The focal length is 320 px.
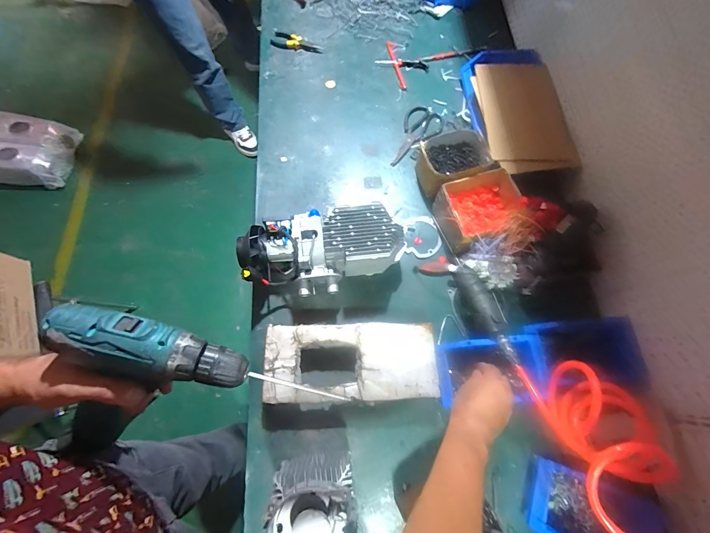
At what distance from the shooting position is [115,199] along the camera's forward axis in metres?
1.53

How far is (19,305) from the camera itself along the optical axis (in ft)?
2.90

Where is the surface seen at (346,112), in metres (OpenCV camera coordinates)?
(-0.024, -0.435, 0.895)

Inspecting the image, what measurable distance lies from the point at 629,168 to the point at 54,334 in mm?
892

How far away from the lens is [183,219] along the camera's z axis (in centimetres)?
157.8

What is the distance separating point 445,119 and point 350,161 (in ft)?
0.95

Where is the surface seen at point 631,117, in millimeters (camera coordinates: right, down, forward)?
(521, -280, 599)

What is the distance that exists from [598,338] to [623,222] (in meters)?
0.23

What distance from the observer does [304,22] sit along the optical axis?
1.01 meters

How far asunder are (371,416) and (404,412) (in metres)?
0.07

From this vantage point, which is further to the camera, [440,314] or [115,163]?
[115,163]

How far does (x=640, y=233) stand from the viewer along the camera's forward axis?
58.8 centimetres

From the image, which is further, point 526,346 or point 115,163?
point 115,163

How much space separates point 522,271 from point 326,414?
512 mm

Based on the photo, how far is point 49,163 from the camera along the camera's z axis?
1.44m

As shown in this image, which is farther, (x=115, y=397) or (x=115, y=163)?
(x=115, y=163)

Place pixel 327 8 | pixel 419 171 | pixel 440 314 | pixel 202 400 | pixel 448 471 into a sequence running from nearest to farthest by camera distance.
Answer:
pixel 448 471 < pixel 440 314 < pixel 419 171 < pixel 327 8 < pixel 202 400

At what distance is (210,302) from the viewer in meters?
1.48

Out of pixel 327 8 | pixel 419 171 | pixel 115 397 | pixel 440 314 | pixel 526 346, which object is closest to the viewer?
pixel 115 397

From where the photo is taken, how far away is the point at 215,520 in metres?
1.06

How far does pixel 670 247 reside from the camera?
535 mm

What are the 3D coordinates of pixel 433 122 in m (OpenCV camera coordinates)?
(0.214, -0.390, 0.862)

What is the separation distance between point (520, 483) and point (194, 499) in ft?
2.29
